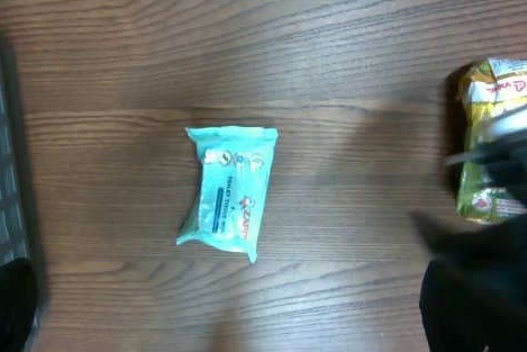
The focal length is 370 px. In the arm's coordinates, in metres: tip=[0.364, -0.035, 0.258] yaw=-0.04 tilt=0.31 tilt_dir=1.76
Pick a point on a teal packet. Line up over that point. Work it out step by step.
Teal packet: at (235, 149)
Where the gripper would land: (242, 144)
Gap right in the image: about -0.006 m
Gap up in the image: about -0.004 m
Image right, in the arm's axes = (cos(yaw), sin(yaw)) = (cos(-0.04), sin(-0.04)) = (0.999, -0.040)
Image up, in the arm's axes = (-sin(yaw), cos(yaw)) = (0.040, 0.999)
Move = gap right * image right + gap up * image up = -0.006 * (0.999, -0.040) + (-0.004) * (0.040, 0.999) = (-0.006, -0.004) m
Goal = tip + move = (0.364, -0.035) + (-0.006, -0.004) = (0.358, -0.039) m
Distance to move = sqrt((-0.006)^2 + (-0.004)^2) = 0.007 m
Lined up to begin with (within 0.02 m)? 0.007 < 0.02, so yes
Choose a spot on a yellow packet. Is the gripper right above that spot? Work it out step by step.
Yellow packet: at (502, 82)
Where the gripper would land: (242, 144)
Gap right in the image: about 0.216 m
Gap up in the image: about 0.060 m
Image right, in the arm's axes = (cos(yaw), sin(yaw)) = (cos(-0.04), sin(-0.04)) = (0.999, -0.040)
Image up, in the arm's axes = (-sin(yaw), cos(yaw)) = (0.040, 0.999)
Move = gap right * image right + gap up * image up = 0.216 * (0.999, -0.040) + 0.060 * (0.040, 0.999) = (0.218, 0.051) m
Goal = tip + move = (0.364, -0.035) + (0.218, 0.051) = (0.582, 0.016) m
Distance to move = sqrt(0.218^2 + 0.051^2) = 0.224 m
Lined up (within 0.02 m)? 0.224 >= 0.02, so no
